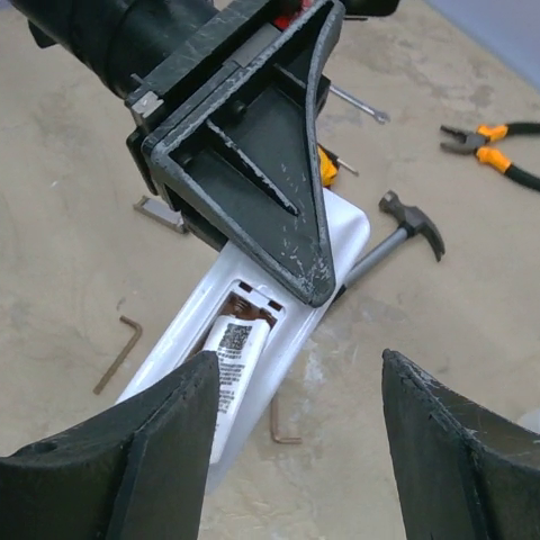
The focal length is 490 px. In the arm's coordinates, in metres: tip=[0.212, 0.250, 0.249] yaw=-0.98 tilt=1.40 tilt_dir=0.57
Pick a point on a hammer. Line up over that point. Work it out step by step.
Hammer: pixel (415, 224)
Spot straight below the gripper: (271, 494)
Error right in the picture ≈ 0.125 m
Error up in the picture ≈ 0.231 m
Picture right, in the arm's axes = (cos(yaw), sin(yaw)) = (cos(-0.98), sin(-0.98)) = (0.557, -0.830)
Picture up, in the arm's axes = (-sin(yaw), cos(yaw)) = (0.830, 0.557)
Move = error right × picture right + error up × picture up = 0.125 × (0.557, -0.830) + 0.231 × (0.830, 0.557) = (0.261, 0.025) m
New position = tip + move = (0.212, 0.250) + (0.261, 0.025) = (0.473, 0.275) m
Distance to move = √(0.261² + 0.025²) = 0.262 m
Lined up before the move (within 0.02 m)? 0.262 ≥ 0.02, so no
